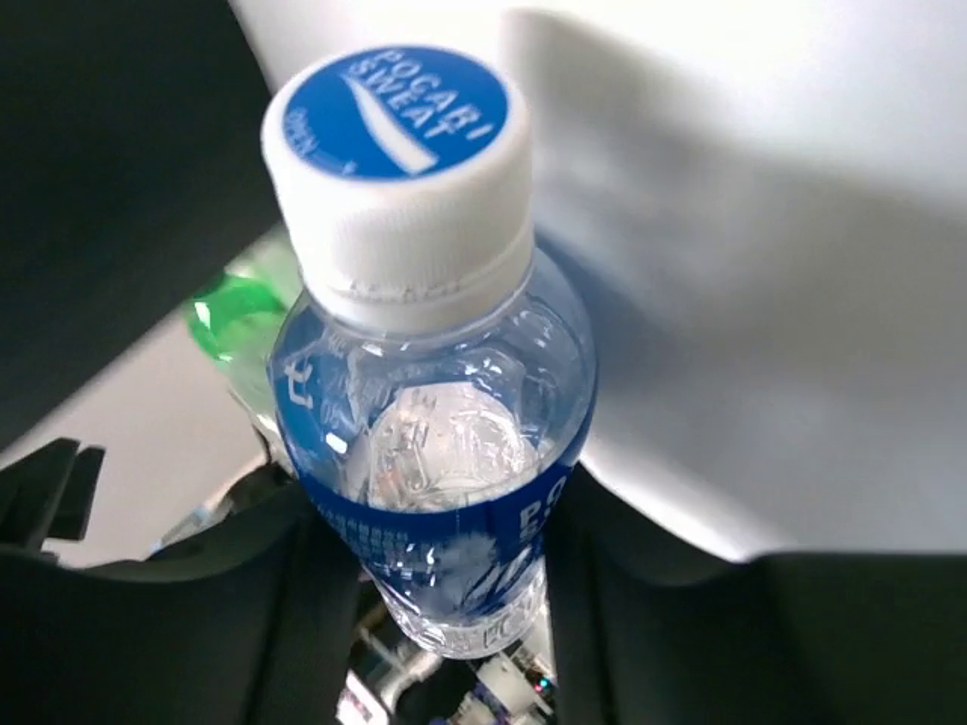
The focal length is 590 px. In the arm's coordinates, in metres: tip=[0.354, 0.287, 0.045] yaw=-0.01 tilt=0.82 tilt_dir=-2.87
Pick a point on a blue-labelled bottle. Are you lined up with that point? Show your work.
Blue-labelled bottle: at (431, 366)
Going straight down, the gripper lands at: (542, 363)
Gap right in the image ≈ 0.014 m, ignoring height (the point only appears left of the landing spot because of the viewpoint)
Gap up in the image ≈ 0.076 m
Image right, in the arm's axes = (cos(yaw), sin(yaw)) = (cos(-0.01), sin(-0.01)) = (1.000, -0.010)
Image up, in the arm's axes = (-sin(yaw), cos(yaw)) = (0.010, 1.000)
Move = gap right × image right + gap up × image up = 0.014 × (1.000, -0.010) + 0.076 × (0.010, 1.000) = (0.015, 0.076) m
Goal = tip + move = (0.354, 0.287) + (0.015, 0.076) = (0.369, 0.363) m
Distance to move = √(0.015² + 0.076²) = 0.077 m
Lined up (within 0.02 m)? 0.077 ≥ 0.02, so no
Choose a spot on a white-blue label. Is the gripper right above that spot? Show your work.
White-blue label: at (387, 114)
Going straight down, the gripper lands at: (542, 363)
Gap right in the image ≈ 0.001 m
Gap up in the image ≈ 0.099 m
Image right, in the arm's axes = (cos(yaw), sin(yaw)) = (cos(-0.01), sin(-0.01)) = (1.000, -0.010)
Image up, in the arm's axes = (-sin(yaw), cos(yaw)) = (0.010, 1.000)
Move = gap right × image right + gap up × image up = 0.001 × (1.000, -0.010) + 0.099 × (0.010, 1.000) = (0.002, 0.099) m
Goal = tip + move = (0.354, 0.287) + (0.002, 0.099) = (0.356, 0.386) m
Distance to move = √(0.002² + 0.099²) = 0.099 m
Lined up (within 0.02 m)? 0.099 ≥ 0.02, so no
